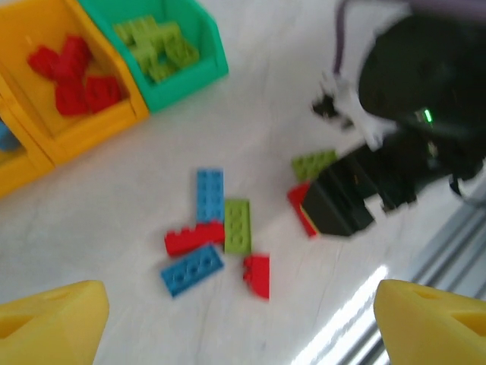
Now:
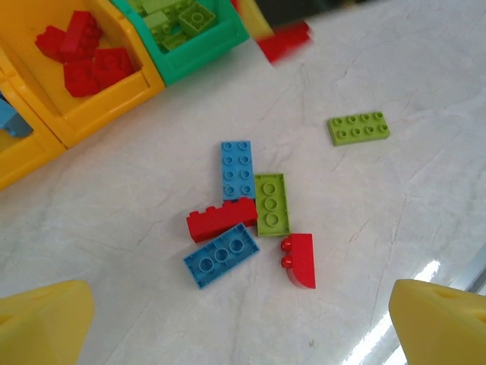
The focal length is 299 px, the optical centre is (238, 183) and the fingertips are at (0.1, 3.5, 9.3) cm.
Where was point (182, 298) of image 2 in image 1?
[156, 305]
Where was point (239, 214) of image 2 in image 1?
[210, 235]
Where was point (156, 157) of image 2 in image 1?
[137, 178]
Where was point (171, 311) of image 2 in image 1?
[147, 316]
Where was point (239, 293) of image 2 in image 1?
[206, 301]
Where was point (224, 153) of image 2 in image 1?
[199, 180]
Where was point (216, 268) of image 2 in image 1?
[187, 279]
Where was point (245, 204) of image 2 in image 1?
[215, 227]
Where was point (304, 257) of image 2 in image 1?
[262, 274]
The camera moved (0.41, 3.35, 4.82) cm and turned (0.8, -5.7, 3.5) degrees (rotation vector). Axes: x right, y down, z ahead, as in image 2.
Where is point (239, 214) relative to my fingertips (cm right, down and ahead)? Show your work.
Match in image 1: (210, 235)
Lens distortion: small
With the camera's turn undone = (210, 235) rotated by (-0.8, 5.7, -3.5) degrees = (243, 240)
Shift in y = 240 - 214 = 26 px
Pixels from centre = 240 - 183 = 57 px
Depth = (focal length · move down - pixels from centre · move ahead) / shift = (299 · 3.35 - 57 · 4.82) / 26 = (1001.65 - 274.74) / 26 = 726.91 / 26 = 28.0 cm
Right of the camera = (x - centre x) · depth / focal length = (239 - 238) · 28.0 / 299 = 0.1 cm
Down from the camera = (y - centre y) · depth / focal length = (214 - 183) · 28.0 / 299 = 2.9 cm
Offset = (right, down, depth) - fingertips = (0.1, 2.9, 28.0) - (0.1, 3.5, 9.3) = (0.0, -0.6, 18.7) cm
Between the fingers? no
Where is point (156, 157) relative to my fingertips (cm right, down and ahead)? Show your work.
Match in image 1: (137, 178)
Lens distortion: small
With the camera's turn undone = (137, 178) rotated by (-0.8, 5.7, -3.5) degrees = (169, 187)
Shift in y = 187 - 157 = 30 px
Pixels from centre = 187 - 183 = 4 px
Depth = (focal length · move down - pixels from centre · move ahead) / shift = (299 · 3.35 - 4 · 4.82) / 30 = (1001.65 - 19.28) / 30 = 982.37 / 30 = 32.7 cm
Right of the camera = (x - centre x) · depth / focal length = (156 - 238) · 32.7 / 299 = -9.0 cm
Down from the camera = (y - centre y) · depth / focal length = (157 - 183) · 32.7 / 299 = -2.8 cm
Offset = (right, down, depth) - fingertips = (-9.0, -2.8, 32.7) - (0.1, 3.5, 9.3) = (-9.1, -6.3, 23.4) cm
Between the fingers? no
